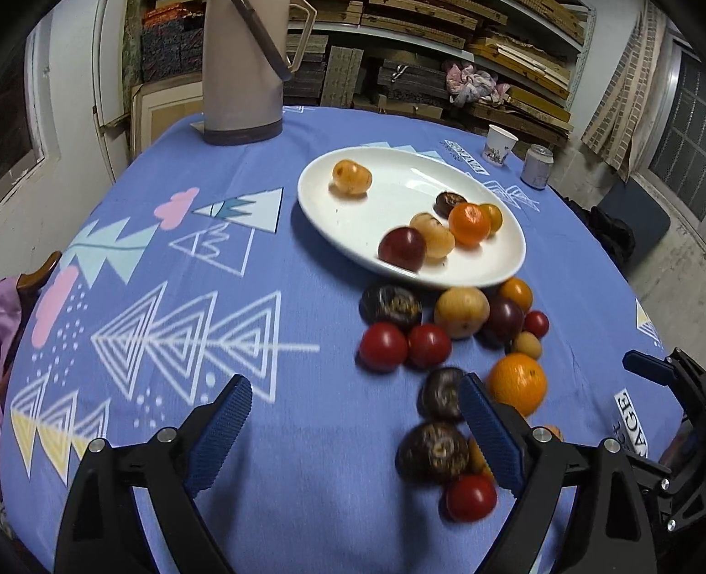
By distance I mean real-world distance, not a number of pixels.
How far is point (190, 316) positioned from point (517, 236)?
33.5cm

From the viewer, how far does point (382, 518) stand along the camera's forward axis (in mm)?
118

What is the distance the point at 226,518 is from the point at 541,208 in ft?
1.999

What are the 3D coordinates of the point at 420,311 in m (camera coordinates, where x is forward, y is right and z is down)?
(0.205, 0.050, 0.018)

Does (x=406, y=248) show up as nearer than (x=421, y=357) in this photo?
No

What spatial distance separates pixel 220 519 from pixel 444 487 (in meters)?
0.135

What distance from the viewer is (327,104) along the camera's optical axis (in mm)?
1233

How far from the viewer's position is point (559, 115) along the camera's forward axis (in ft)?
3.621

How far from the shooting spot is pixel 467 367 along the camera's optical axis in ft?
0.642

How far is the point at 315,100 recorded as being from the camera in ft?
3.943

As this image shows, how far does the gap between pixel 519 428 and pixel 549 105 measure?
6.076 ft

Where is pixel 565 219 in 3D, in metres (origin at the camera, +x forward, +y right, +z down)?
(0.431, 0.422, -0.141)

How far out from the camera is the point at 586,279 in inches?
12.23

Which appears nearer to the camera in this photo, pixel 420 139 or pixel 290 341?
pixel 290 341

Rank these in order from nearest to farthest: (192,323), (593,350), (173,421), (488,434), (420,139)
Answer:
(488,434)
(173,421)
(192,323)
(593,350)
(420,139)

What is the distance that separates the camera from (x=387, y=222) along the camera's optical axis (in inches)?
11.42

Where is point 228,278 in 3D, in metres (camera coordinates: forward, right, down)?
(0.220, -0.104, -0.008)

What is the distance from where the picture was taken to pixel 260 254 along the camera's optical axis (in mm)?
244

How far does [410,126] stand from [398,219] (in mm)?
462

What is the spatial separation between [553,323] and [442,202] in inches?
7.33

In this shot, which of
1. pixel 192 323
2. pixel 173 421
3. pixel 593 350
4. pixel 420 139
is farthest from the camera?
pixel 420 139

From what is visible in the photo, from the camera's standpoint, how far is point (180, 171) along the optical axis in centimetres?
33.7

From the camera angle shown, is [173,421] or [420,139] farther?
[420,139]
